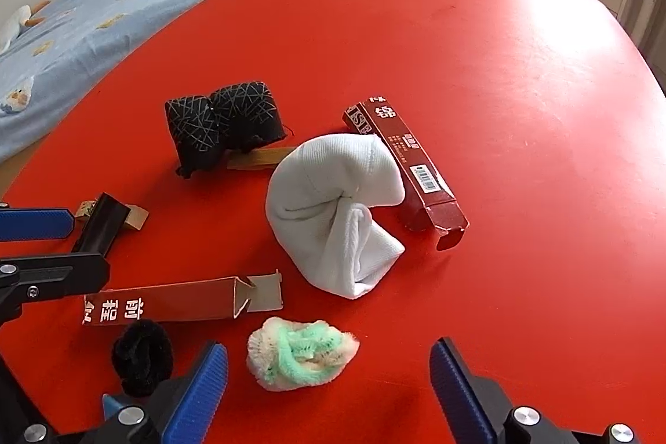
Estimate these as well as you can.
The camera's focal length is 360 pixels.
**Question:** Determine whether the fluffy cream-and-green yarn ball is wider than 4 cm.
**Answer:** No

**Question:** Along whichever side is longest, how long is the fluffy cream-and-green yarn ball? In centimetres, please. Tell me briefly.
**Answer:** 3.6 cm end to end.

**Question:** Which lies at the greater depth: the round red table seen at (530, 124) or the fluffy cream-and-green yarn ball? Tell me briefly.
**Answer:** The round red table.

**Question:** From the camera, how far is the black fuzzy pompom? In centimetres, please. Tell me briefly.
**Answer:** 11.5 cm, roughly.

**Question:** Tell me the distance from the camera to the torn red cardboard carton. In centimetres, please. Answer in a sentence.
**Answer:** I'd say 13.2 cm.

